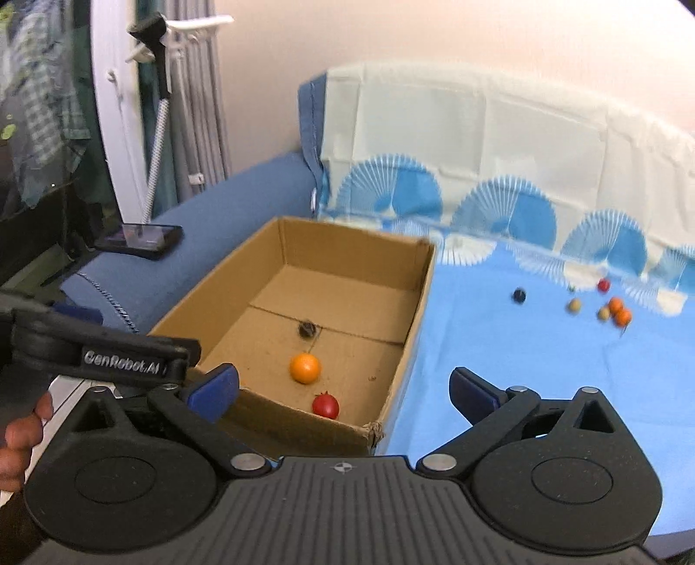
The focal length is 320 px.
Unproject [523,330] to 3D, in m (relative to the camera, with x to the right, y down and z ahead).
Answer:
(0.310, 0.067, 0.503)

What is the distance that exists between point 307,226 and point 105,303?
353mm

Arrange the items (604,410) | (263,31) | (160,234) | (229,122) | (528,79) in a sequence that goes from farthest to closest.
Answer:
(229,122), (263,31), (528,79), (160,234), (604,410)

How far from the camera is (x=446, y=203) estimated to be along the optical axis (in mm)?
737

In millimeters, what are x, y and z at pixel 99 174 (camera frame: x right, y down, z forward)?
(-1384, -664, 1360)

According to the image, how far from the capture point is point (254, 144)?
41.92 inches

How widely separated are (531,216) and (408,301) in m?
0.422

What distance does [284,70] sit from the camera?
864mm

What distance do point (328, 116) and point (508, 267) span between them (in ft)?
1.870

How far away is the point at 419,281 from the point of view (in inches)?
21.15

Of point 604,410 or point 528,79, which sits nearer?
point 604,410

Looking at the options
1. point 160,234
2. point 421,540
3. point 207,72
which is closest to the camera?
point 421,540

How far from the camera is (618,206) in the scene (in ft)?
1.876

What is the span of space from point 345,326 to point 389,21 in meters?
0.842

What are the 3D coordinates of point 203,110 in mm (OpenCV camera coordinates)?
(-484, -626, 918)

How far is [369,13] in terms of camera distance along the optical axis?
676 millimetres

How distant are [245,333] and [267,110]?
0.849 metres

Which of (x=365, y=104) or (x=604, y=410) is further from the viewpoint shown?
(x=365, y=104)

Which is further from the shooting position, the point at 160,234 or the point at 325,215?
the point at 325,215

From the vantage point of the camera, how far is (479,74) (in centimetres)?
59.0

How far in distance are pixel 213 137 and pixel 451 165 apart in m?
0.825

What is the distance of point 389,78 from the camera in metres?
0.663

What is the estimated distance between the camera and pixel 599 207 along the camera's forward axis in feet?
1.956
